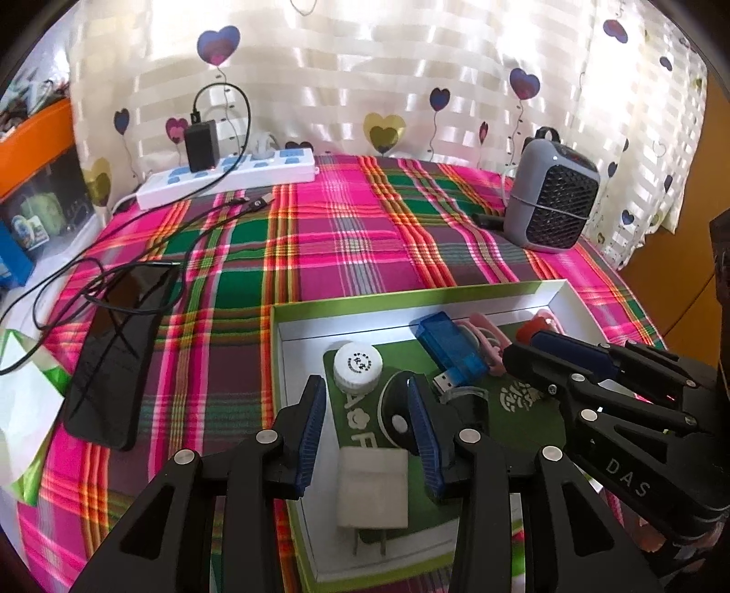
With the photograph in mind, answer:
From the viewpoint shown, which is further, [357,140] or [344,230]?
[357,140]

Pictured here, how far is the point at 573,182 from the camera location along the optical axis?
0.698 feet

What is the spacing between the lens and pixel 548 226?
25.2 cm

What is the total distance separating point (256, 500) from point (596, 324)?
249 mm

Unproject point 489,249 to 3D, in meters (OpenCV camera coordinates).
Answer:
(0.132, -0.064, 0.273)

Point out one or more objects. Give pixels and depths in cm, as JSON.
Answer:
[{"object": "white plug adapter", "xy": [372, 491], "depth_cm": 10.7}, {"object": "green-rimmed box", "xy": [347, 304], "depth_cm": 16.4}, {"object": "white bottle cap", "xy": [358, 365], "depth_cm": 15.1}]

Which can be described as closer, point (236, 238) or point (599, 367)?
point (599, 367)

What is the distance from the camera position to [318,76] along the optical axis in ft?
0.975

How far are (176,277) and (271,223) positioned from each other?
0.108 meters

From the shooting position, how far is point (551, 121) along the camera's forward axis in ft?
1.166

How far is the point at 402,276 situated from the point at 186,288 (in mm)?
180

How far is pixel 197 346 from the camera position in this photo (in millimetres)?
165

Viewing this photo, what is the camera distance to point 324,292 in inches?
8.20

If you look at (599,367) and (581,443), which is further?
(599,367)

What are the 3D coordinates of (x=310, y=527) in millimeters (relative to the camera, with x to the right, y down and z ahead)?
(-27, 108, 107)

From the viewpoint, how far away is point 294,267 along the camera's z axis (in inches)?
8.80

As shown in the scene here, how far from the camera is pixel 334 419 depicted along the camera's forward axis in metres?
0.148

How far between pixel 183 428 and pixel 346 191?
0.302m
